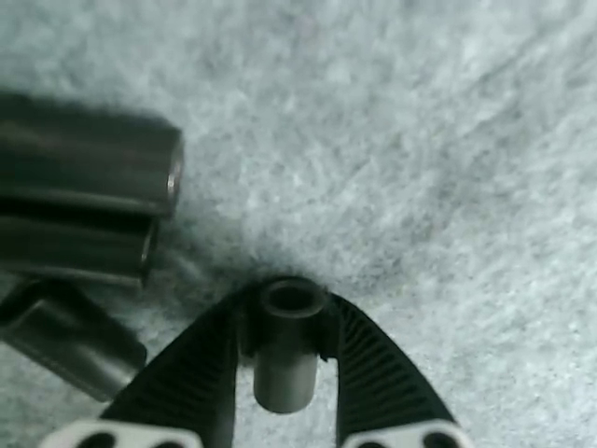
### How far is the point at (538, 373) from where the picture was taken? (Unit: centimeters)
15.1 cm

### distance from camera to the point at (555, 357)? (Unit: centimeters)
14.6 cm

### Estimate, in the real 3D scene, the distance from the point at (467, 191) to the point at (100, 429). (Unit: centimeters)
8.7 cm

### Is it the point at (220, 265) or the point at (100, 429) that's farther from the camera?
the point at (220, 265)

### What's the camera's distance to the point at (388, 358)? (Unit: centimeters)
9.5 cm

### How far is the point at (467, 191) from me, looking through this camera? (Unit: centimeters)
9.8 cm

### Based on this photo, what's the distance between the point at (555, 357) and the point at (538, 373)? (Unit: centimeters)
0.9 cm

